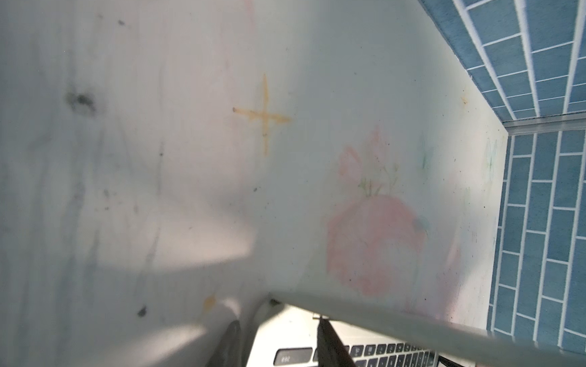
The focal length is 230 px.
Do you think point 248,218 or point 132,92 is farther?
point 248,218

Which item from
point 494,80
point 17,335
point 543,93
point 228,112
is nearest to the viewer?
point 17,335

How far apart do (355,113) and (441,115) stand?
6.84 inches

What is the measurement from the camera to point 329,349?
0.239 feet

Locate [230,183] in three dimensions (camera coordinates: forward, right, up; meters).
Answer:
(0.089, -0.025, 0.000)

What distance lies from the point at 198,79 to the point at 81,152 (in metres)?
0.041

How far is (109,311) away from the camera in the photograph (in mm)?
63

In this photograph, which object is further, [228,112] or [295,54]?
[295,54]

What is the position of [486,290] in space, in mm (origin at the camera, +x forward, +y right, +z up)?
(557, 462, -239)

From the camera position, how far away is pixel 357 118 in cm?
14.9

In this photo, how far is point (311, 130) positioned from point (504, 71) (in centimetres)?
38.3

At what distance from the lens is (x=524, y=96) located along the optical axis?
0.421m

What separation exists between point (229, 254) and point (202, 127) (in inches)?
1.84

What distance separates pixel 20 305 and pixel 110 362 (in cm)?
2.8

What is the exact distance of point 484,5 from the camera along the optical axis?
24.1 centimetres

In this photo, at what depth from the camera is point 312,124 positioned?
0.393 feet

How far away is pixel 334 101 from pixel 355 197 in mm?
58

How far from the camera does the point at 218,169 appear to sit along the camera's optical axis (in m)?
0.085

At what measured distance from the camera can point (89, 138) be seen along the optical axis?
6.0 centimetres

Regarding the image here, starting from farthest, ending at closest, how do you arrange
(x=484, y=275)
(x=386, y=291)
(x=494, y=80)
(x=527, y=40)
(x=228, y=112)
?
(x=484, y=275) > (x=494, y=80) > (x=527, y=40) > (x=386, y=291) > (x=228, y=112)

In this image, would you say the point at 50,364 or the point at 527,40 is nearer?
the point at 50,364

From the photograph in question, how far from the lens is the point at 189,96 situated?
0.255ft

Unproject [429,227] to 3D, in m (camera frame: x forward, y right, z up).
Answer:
(0.251, 0.147, -0.045)
